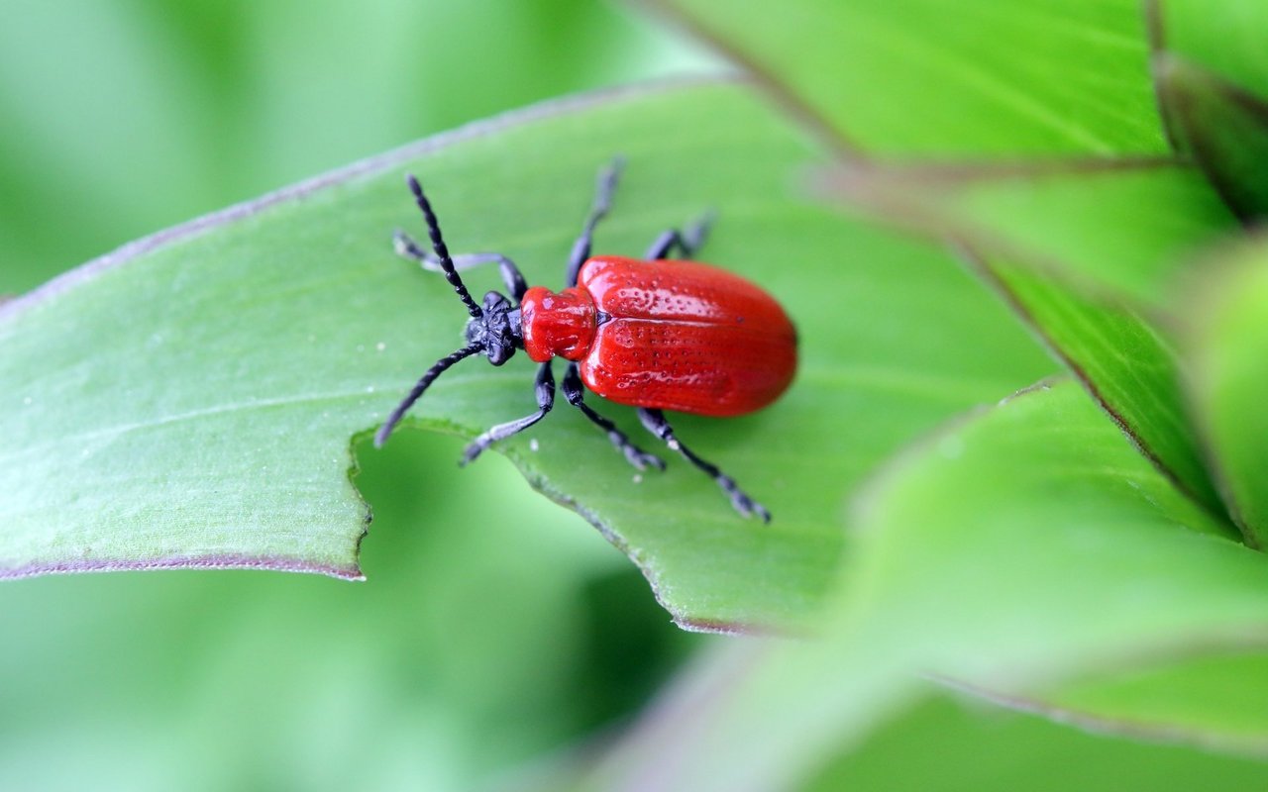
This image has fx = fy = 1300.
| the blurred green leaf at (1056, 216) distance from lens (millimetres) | 28 |
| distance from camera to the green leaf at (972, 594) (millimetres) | 27 |
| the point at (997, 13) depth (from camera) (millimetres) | 35 |
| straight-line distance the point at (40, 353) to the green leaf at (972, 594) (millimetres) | 31 |
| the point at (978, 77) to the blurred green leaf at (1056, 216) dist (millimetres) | 8 |
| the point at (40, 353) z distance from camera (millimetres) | 42 |
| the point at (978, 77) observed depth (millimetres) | 34 |
